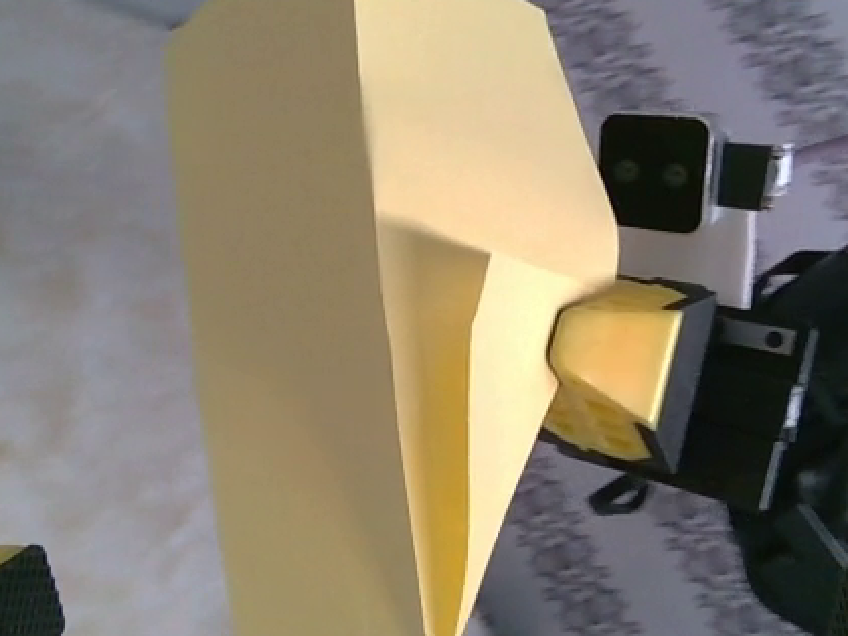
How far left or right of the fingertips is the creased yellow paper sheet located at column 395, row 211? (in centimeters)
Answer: left 1.1 cm
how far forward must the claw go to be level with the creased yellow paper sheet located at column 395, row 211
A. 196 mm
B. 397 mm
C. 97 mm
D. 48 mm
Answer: C. 97 mm
